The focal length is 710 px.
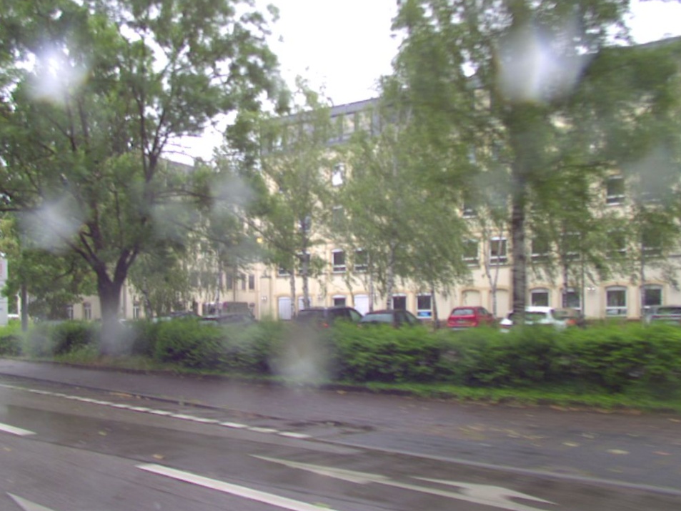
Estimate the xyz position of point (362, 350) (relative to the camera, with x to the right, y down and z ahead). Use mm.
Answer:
(453, 2009, 15503)

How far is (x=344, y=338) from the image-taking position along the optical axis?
16001 millimetres

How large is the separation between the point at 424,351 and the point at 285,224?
16953mm

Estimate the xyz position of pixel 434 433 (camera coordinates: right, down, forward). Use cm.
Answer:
(139, 263, 1092)

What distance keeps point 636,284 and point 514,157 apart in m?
31.4

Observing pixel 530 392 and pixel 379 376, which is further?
pixel 379 376

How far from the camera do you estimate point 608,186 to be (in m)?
14.4

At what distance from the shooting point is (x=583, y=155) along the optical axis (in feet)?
48.7

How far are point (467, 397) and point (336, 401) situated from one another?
2616mm

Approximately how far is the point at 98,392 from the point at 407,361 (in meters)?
7.70

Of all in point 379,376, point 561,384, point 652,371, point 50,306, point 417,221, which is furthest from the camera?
point 50,306

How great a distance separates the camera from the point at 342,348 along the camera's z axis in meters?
15.7

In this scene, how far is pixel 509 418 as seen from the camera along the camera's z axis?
12120 mm

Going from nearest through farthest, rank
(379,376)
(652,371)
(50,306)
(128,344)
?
1. (652,371)
2. (379,376)
3. (128,344)
4. (50,306)

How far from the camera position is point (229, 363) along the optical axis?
17830 millimetres

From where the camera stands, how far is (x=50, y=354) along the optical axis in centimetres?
2382

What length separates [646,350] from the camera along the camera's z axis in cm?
1220

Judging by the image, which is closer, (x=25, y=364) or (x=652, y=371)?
(x=652, y=371)

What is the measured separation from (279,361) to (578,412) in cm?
679

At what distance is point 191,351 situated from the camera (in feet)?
61.5

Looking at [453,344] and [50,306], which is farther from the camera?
[50,306]

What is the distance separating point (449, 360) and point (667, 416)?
4077 mm

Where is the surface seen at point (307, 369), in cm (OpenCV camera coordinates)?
(-78, 260, 1653)
